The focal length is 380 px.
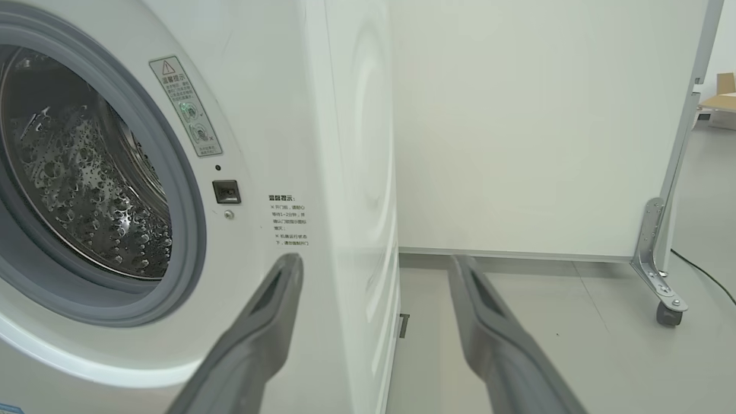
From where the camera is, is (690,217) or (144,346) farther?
(690,217)

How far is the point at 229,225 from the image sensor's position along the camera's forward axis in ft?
1.07

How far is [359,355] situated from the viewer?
0.39 meters

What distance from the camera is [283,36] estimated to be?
0.791 feet

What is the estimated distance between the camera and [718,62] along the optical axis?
7.386ft

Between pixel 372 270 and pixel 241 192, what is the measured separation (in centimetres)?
21.2

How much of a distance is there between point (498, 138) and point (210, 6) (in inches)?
26.95

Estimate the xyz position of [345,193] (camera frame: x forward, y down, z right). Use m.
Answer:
(0.325, -0.011, -0.020)

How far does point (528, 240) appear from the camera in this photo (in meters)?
0.91

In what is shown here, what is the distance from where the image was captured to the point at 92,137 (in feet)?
1.89

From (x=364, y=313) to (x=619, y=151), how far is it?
67.7 centimetres

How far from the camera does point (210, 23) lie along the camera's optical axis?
24.3 centimetres

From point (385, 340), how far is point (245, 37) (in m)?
0.49

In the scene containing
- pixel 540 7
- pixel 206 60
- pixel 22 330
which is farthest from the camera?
pixel 540 7

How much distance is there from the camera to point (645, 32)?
2.244 feet

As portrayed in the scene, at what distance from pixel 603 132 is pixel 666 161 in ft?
0.49

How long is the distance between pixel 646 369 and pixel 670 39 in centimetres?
59.8

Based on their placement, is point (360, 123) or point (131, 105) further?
point (360, 123)

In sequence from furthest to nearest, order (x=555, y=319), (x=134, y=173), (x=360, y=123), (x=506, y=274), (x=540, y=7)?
(x=506, y=274) → (x=555, y=319) → (x=540, y=7) → (x=134, y=173) → (x=360, y=123)

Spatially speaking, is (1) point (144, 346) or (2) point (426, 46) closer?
(1) point (144, 346)

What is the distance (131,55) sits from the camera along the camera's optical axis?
27.7 centimetres

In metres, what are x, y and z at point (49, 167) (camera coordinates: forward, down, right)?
(0.492, -0.054, -0.433)

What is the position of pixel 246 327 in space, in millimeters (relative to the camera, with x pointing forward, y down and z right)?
(75, 25, -25)
